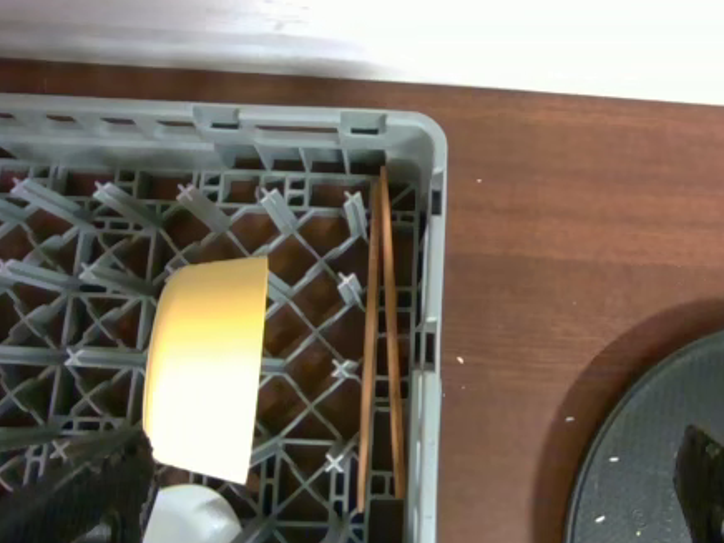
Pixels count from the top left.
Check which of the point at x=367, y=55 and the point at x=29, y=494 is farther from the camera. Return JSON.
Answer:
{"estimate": "point at x=367, y=55"}
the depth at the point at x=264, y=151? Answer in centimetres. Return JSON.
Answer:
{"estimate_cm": 40.8}
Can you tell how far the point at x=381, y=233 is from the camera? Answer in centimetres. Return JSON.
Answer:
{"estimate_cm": 41.8}
